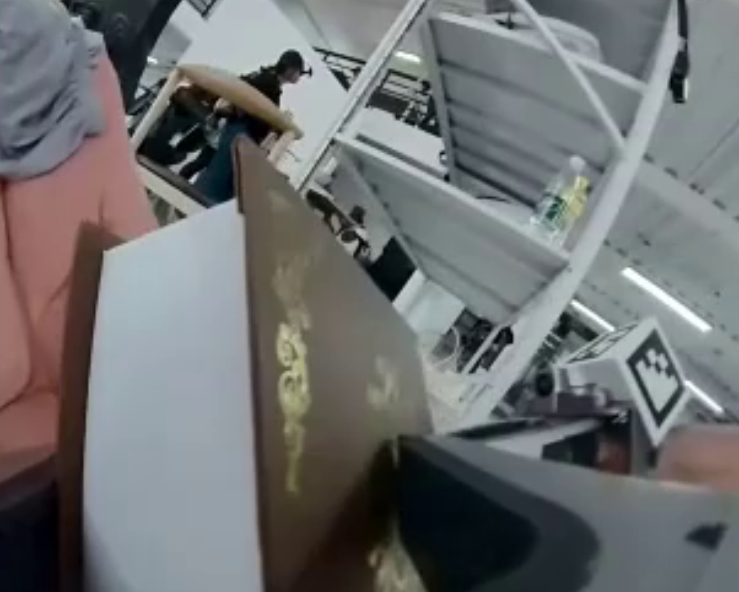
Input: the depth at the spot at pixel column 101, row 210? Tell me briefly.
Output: Roughly 36.9 cm.
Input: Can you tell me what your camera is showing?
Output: It shows a close-up of a brown, book-like object with gold decoration and a white side, with metal shelving and a person in the room behind it.
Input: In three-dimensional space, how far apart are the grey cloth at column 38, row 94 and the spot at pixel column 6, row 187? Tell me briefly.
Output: ~12.2 cm
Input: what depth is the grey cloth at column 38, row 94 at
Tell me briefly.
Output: The grey cloth at column 38, row 94 sits about 26.4 cm away.
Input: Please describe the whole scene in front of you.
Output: The view is tilted, with a brown and white book-like object with gold decoration close to the camera and pink and grey fabric on the left. Behind it are light metal shelves holding clear bottles, a wooden chair and a person in dark clothing and a cap. On the right there is a white block with a black-and-white square marker, under a ceiling with long strip lights.
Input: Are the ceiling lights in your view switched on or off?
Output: The ceiling lights are switched on.
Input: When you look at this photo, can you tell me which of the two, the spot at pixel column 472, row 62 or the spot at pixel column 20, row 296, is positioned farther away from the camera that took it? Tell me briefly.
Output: Farther: the spot at pixel column 472, row 62
